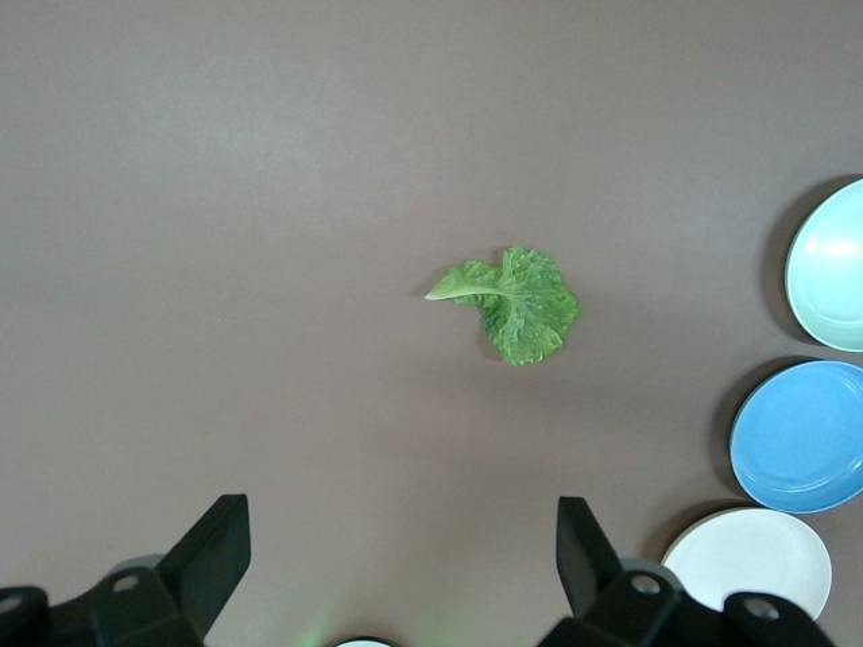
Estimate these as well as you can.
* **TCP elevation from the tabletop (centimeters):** 44.6
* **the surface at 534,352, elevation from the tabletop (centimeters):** 1.8
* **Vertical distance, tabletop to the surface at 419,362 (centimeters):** 0.0
